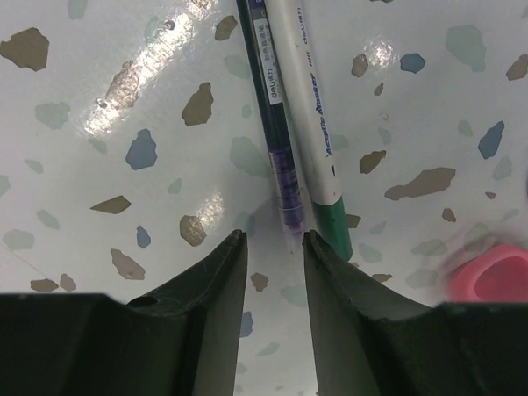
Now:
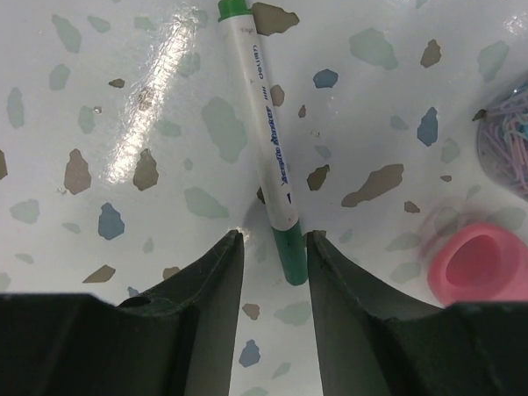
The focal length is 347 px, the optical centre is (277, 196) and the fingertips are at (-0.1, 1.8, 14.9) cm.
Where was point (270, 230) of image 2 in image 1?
[308, 200]
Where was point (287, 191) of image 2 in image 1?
[331, 164]
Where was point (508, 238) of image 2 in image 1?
out of view
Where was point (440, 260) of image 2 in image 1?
[471, 271]
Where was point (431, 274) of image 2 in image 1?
[454, 286]
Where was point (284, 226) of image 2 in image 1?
[325, 200]
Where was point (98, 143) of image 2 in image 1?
[158, 62]
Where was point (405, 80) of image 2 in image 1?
[486, 87]
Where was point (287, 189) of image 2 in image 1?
[331, 161]
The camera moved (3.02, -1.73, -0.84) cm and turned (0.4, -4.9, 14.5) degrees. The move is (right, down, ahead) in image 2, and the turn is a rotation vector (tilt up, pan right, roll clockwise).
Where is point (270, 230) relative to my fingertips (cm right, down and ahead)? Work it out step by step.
In image 1: (308, 200)
Lens distortion: small
With the camera's turn undone = (308, 200) rotated by (-0.4, 4.9, -14.5) degrees = (338, 191)
Disparity in x = 338 - 270 = 68 px
Pixels from centre = 338 - 277 = 61 px
Depth = (focal length * move right - pixels from centre * move ahead) / disparity = (347 * 3.02 - 61 * (-0.84)) / 68 = (1047.94 - (-51.24)) / 68 = 1099.18 / 68 = 16.2 cm
Right of the camera = (x - centre x) * depth / focal length = (270 - 277) * 16.2 / 347 = -0.3 cm
Down from the camera = (y - centre y) * depth / focal length = (230 - 196) * 16.2 / 347 = 1.6 cm
Offset = (right, down, depth) - fingertips = (-0.3, 1.6, 16.2) - (-0.1, 1.8, 14.9) = (-0.2, -0.2, 1.3) cm
Between the fingers? maybe
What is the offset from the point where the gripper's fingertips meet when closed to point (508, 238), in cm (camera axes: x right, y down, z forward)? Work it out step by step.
In image 1: out of view, so can't triangulate
Estimated depth ~ 13.8 cm
Right of the camera = (x - centre x) * depth / focal length = (508 - 277) * 13.8 / 347 = 9.2 cm
Down from the camera = (y - centre y) * depth / focal length = (238 - 196) * 13.8 / 347 = 1.7 cm
Offset = (right, down, depth) - fingertips = (9.2, 1.7, 13.8) - (-0.1, 1.8, 14.9) = (9.3, -0.1, -1.1) cm
Between the fingers? no
